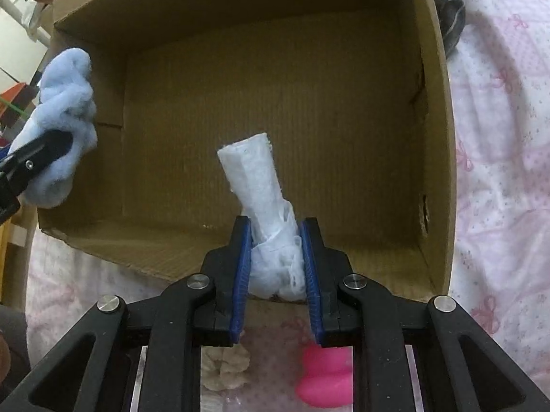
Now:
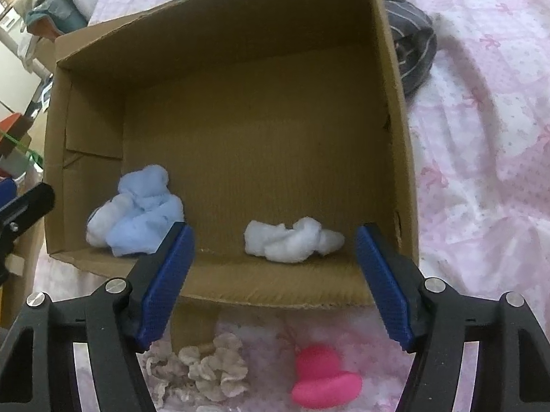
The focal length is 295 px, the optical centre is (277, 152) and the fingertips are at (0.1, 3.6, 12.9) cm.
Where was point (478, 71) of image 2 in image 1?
[507, 51]
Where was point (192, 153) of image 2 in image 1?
[196, 121]
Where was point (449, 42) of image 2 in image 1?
[476, 18]
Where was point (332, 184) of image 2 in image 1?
[348, 159]
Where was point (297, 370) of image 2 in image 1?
[302, 362]
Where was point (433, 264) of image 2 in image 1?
[457, 255]
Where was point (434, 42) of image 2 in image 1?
[463, 15]
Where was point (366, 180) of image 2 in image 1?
[387, 157]
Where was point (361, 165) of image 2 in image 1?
[382, 141]
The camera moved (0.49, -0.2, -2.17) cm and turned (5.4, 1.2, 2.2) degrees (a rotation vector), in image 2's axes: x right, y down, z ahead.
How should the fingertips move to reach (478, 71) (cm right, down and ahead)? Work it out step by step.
In image 1: (507, 51)
Lens distortion: too large to triangulate
Estimated depth ≈ 22.2 cm
Right of the camera ≈ 18.9 cm
Down from the camera ≈ -7.6 cm
From the fingertips = (right, down, depth) − fingertips = (18.9, -7.6, 22.2) − (0.1, 3.6, 12.9) = (18.8, -11.2, 9.3) cm
Between the fingers? no
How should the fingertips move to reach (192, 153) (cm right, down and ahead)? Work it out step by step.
In image 1: (196, 121)
Lens distortion: small
Corrected for the turn = (196, 121) rotated by (-5.4, -1.2, -2.2) degrees = (189, 152)
Shift in x = 189 − 192 = -3 px, too small to triangulate
Estimated depth ≈ 26.5 cm
Right of the camera ≈ -7.9 cm
Down from the camera ≈ 0.1 cm
From the fingertips = (right, down, depth) − fingertips = (-7.9, 0.1, 26.5) − (0.1, 3.6, 12.9) = (-8.0, -3.5, 13.6) cm
Between the fingers? no
